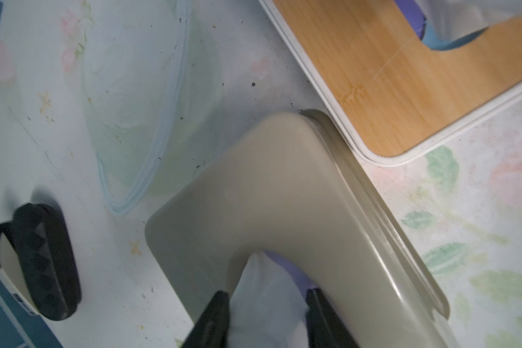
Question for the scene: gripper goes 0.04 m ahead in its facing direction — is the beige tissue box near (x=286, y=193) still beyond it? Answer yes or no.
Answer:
No
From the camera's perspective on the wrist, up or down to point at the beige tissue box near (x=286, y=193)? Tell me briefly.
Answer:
Up, toward the beige tissue box near (x=286, y=193).
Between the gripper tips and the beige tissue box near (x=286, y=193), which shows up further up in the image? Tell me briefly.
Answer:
In the image, the beige tissue box near (x=286, y=193) appears further up.
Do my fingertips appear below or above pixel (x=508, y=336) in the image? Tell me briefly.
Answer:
The fingertips appear above pixel (x=508, y=336) in the image.
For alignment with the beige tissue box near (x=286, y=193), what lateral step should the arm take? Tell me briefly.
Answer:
Maybe 0.008 m to the right.
